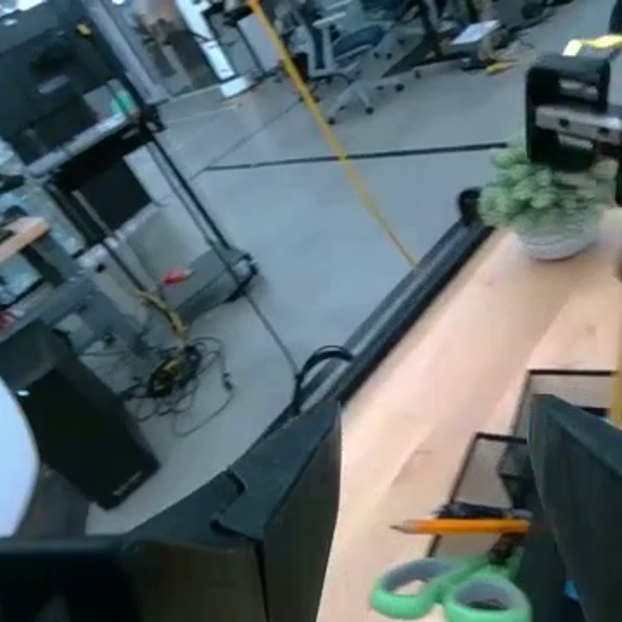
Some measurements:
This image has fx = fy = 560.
Is the green-handled scissors higher or lower than the gripper's aim point in the wrist camera, and by what distance?
(a) down by 15.7 centimeters
(b) up by 15.7 centimeters
Answer:
a
Forward distance along the gripper's pointing direction, fingertips to the green-handled scissors?
(a) 16.3 centimeters
(b) 11.0 centimeters
(c) 7.5 centimeters
Answer:
b
To get my fingers lined up with the green-handled scissors, which way and how far do I move sideways?
(a) left by 3.2 centimeters
(b) right by 3.2 centimeters
Answer:
b
